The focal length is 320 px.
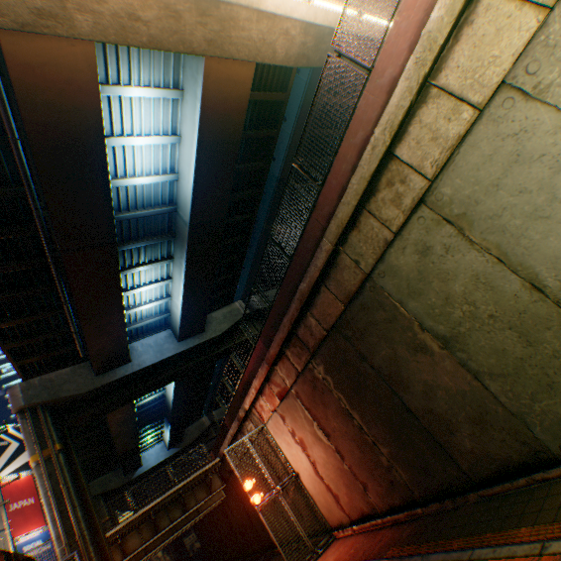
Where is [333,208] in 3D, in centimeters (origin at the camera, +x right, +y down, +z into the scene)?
(129, -175, 790)

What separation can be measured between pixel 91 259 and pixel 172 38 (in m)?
8.86

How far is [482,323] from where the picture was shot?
578 cm

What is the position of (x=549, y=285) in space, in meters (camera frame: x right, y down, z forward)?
(4.08, 0.09, 4.88)

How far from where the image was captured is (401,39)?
571cm

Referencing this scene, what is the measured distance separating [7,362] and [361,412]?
68.9 m

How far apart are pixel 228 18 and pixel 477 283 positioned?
10020 mm

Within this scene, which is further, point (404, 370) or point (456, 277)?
point (404, 370)

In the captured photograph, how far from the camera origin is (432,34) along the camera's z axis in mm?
5011

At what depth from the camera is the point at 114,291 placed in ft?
50.8

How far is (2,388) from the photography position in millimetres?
51714

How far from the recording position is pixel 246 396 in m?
14.3

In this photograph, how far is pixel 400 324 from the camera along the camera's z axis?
7.11 m

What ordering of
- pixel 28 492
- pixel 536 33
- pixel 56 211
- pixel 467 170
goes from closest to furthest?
pixel 536 33 < pixel 467 170 < pixel 56 211 < pixel 28 492

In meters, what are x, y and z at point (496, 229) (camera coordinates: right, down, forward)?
(3.48, -0.81, 5.23)

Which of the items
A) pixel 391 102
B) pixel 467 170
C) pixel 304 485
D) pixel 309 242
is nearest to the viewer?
pixel 467 170

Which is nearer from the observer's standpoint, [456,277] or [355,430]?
[456,277]

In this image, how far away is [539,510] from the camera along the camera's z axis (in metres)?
4.95

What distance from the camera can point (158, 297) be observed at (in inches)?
800

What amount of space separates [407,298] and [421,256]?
1.00 meters

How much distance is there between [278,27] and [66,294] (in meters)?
13.8

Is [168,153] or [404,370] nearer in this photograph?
[404,370]

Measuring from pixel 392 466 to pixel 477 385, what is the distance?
155 inches
